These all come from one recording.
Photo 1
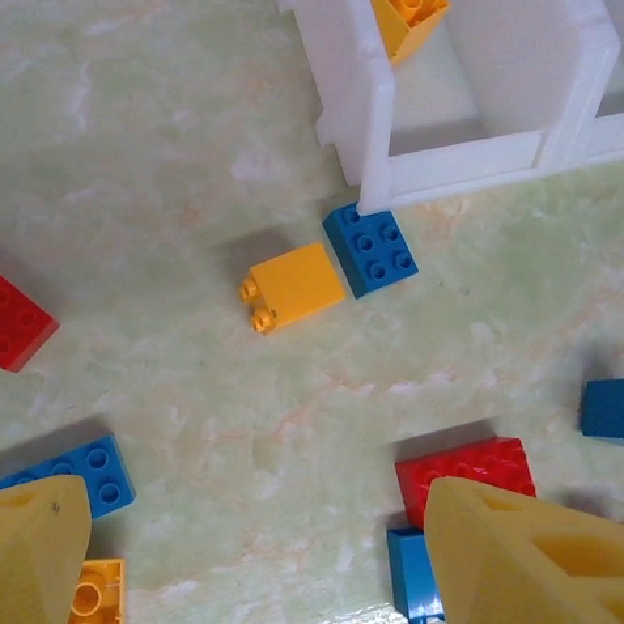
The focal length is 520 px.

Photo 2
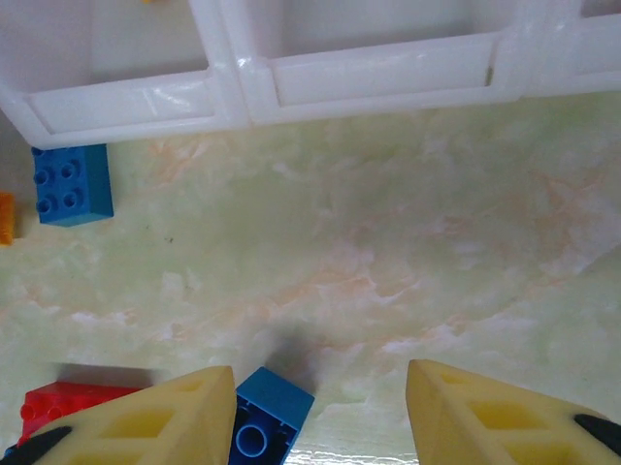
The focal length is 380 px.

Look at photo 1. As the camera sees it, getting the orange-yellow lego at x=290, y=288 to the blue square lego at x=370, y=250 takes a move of 4.3 cm right, 2.1 cm up and 2.0 cm forward.
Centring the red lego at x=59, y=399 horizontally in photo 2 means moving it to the right.
